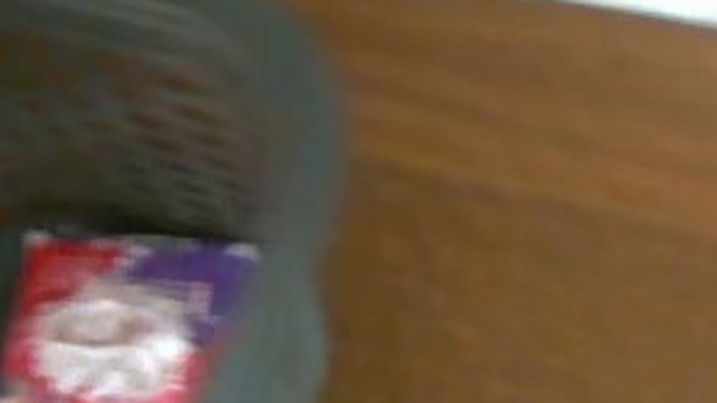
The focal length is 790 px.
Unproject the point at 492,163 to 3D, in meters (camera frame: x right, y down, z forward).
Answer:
(0.088, -0.025, 0.516)

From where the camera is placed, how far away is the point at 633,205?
0.49 meters

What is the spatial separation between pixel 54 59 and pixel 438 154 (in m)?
0.28

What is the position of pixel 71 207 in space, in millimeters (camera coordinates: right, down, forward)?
(-180, 3, 499)

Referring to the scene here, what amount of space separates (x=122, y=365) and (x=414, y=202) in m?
0.21

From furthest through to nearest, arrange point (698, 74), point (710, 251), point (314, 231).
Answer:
1. point (698, 74)
2. point (710, 251)
3. point (314, 231)

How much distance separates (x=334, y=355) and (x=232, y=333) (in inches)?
11.38

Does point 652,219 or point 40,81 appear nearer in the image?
point 40,81

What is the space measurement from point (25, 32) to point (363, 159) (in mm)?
268

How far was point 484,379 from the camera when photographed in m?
0.47

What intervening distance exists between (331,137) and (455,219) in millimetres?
293

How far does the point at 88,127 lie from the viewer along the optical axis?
1.231 feet

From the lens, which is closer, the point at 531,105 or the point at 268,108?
the point at 268,108

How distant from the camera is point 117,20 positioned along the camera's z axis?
0.26 meters

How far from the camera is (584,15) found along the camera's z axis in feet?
1.78

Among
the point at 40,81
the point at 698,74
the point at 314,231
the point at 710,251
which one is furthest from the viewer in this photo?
the point at 698,74

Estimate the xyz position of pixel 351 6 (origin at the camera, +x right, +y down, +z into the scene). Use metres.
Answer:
(-0.005, -0.145, 0.573)

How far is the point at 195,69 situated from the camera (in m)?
0.27

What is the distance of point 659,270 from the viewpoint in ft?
1.57

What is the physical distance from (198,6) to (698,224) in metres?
0.36

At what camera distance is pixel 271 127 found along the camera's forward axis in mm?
230

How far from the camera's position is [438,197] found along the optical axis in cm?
51.3
